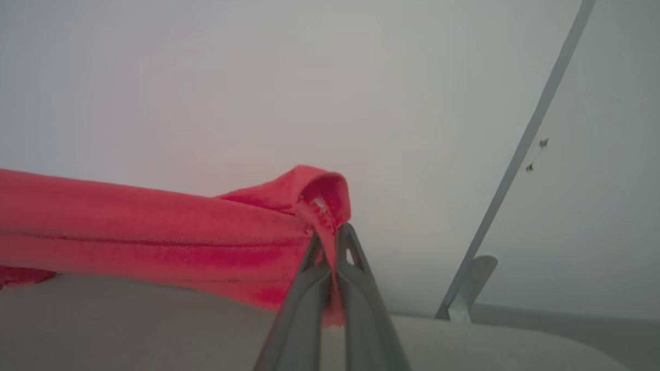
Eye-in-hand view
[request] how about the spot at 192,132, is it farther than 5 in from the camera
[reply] yes
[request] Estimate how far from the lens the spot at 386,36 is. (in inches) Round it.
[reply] 10 in
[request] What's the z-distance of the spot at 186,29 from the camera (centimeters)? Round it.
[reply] 25 cm
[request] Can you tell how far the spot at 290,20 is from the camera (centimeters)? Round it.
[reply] 24 cm
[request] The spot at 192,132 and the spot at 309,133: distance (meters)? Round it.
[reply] 0.14 m
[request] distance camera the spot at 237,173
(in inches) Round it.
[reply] 14 in
